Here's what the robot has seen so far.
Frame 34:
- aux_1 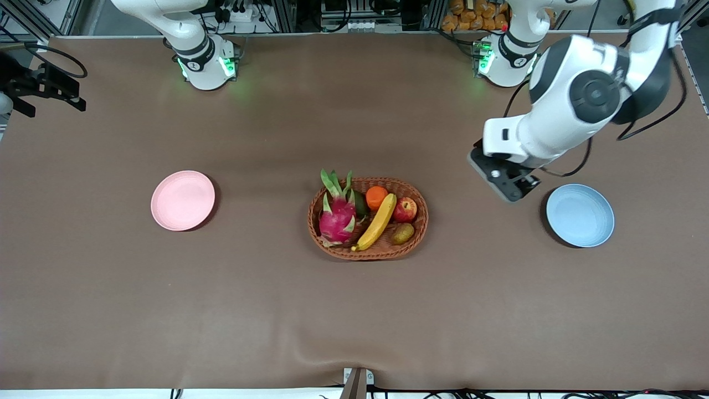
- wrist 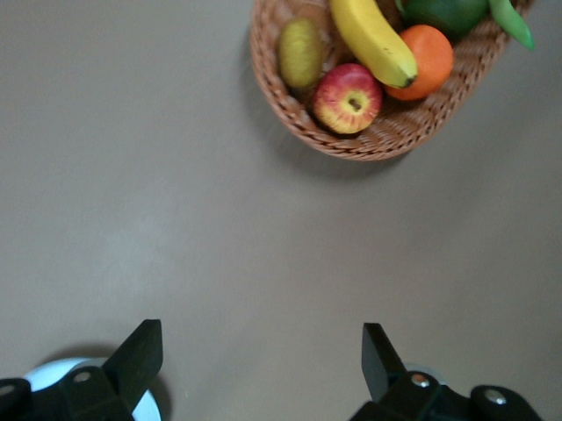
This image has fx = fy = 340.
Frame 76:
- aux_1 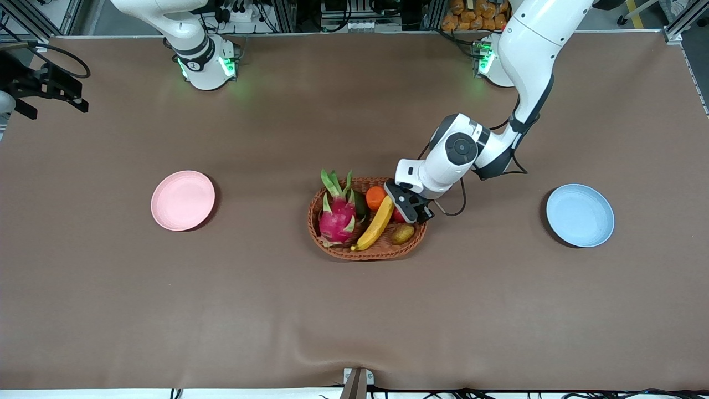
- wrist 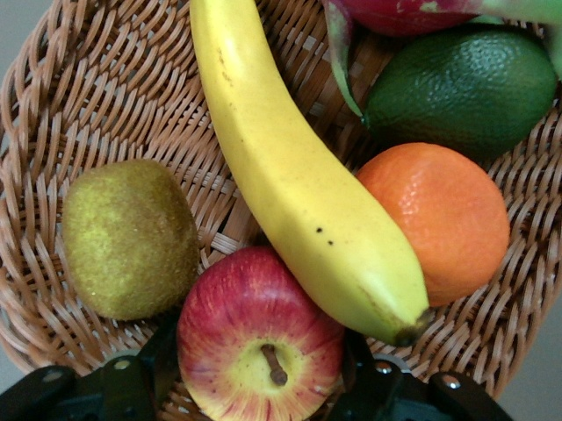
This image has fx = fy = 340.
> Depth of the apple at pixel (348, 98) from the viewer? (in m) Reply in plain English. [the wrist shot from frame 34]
Estimated at 0.348 metres.
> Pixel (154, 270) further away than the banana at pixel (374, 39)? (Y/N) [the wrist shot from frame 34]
Y
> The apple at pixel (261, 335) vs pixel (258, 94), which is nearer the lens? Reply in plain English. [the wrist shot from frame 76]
The nearer one is the apple at pixel (261, 335).
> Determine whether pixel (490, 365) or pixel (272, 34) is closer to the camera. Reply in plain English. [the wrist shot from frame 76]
Pixel (490, 365), I think.
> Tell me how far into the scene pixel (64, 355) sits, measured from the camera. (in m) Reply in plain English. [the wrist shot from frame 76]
Pixel (64, 355) sits about 0.129 metres away.
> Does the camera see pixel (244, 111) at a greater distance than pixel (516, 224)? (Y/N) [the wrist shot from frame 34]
N
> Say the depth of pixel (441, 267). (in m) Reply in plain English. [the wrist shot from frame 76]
I'd estimate 0.121 metres.
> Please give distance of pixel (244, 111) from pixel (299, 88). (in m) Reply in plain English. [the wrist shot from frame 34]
My estimate is 0.078 metres.
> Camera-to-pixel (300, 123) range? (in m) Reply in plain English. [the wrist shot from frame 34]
Roughly 0.351 metres from the viewpoint.
